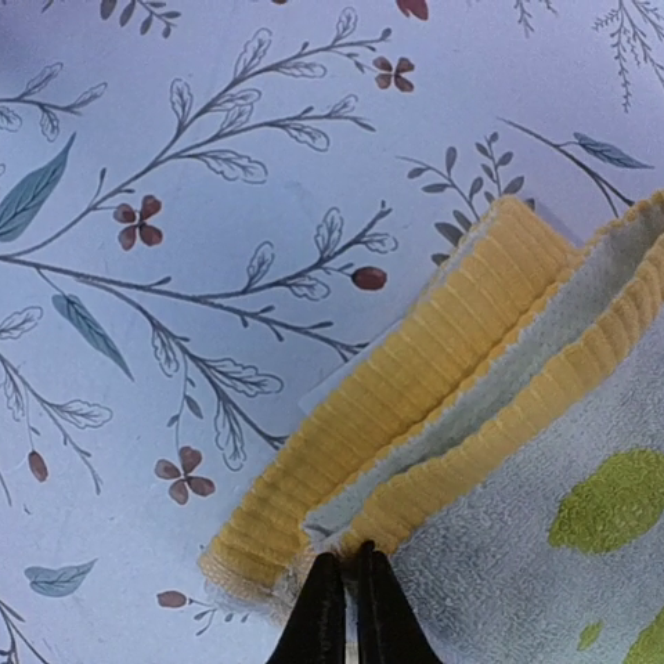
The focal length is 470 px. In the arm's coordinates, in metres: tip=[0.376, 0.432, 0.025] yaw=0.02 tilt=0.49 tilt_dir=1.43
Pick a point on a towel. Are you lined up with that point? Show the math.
Towel: at (580, 508)
Going straight down, the gripper lands at: (345, 545)
Offset right in the image ≈ 0.053 m
Offset up in the image ≈ 0.010 m
Image right, in the arm's axes = (cos(yaw), sin(yaw)) = (cos(0.02), sin(0.02)) = (1.000, 0.020)
Image up, in the arm's axes = (-sin(yaw), cos(yaw)) = (-0.020, 1.000)
Move = offset right × image right + offset up × image up = 0.053 × (1.000, 0.020) + 0.010 × (-0.020, 1.000) = (0.053, 0.011) m
Target = tip + move = (0.376, 0.432) + (0.053, 0.011) = (0.429, 0.443) m
Length of the move = √(0.053² + 0.011²) = 0.054 m
Lined up (within 0.02 m)? 0.054 ≥ 0.02, so no
